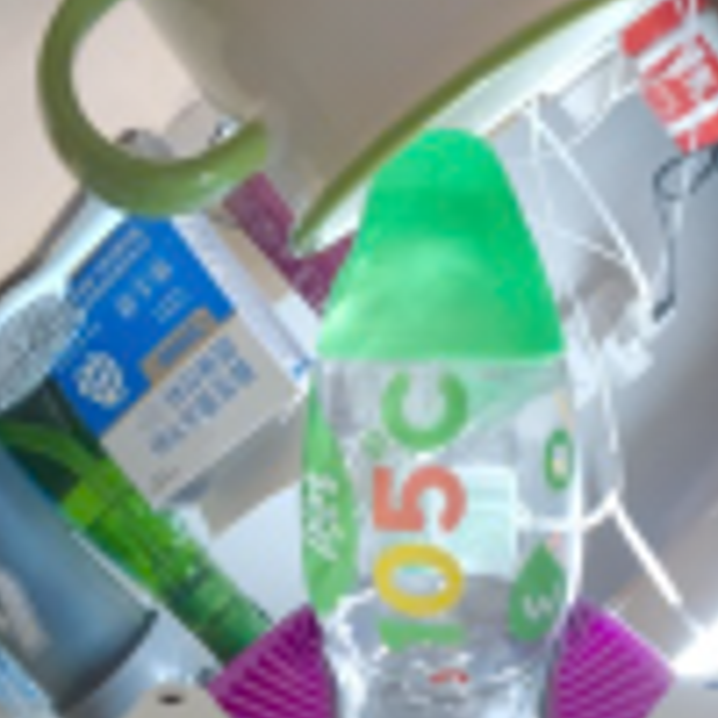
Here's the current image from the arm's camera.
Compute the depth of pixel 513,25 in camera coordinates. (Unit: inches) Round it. 3 inches
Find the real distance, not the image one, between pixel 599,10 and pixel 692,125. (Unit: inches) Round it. 16 inches
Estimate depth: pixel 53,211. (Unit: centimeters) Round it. 24 centimeters
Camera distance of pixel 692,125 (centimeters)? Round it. 41 centimeters
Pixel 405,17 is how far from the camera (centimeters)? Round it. 9 centimeters
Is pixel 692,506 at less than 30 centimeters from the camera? no
